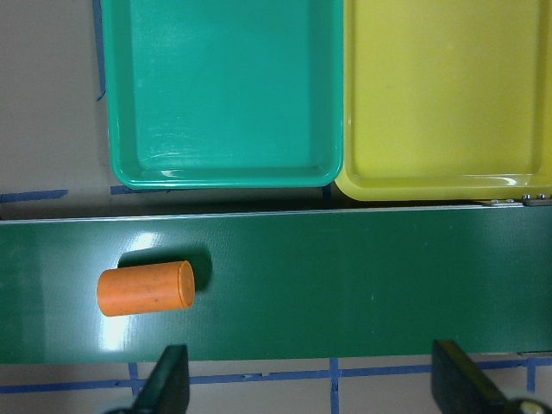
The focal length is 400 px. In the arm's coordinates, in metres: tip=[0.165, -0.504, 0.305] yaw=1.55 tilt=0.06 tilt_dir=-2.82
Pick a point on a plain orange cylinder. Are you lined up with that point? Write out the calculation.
Plain orange cylinder: at (164, 286)
Where the gripper would land: (295, 252)
Offset right in the image ≈ -0.124 m
Offset up in the image ≈ -0.026 m
Image right, in the arm's axes = (cos(yaw), sin(yaw)) = (cos(1.55), sin(1.55)) = (0.021, 1.000)
Image up, in the arm's axes = (-sin(yaw), cos(yaw)) = (-1.000, 0.021)
Move = offset right × image right + offset up × image up = -0.124 × (0.021, 1.000) + (-0.026) × (-1.000, 0.021) = (0.023, -0.125) m
New position = tip + move = (0.165, -0.504) + (0.023, -0.125) = (0.188, -0.629) m
Distance to move = √(0.023² + (-0.125)²) = 0.127 m
Lined up (within 0.02 m)? 0.127 ≥ 0.02, so no
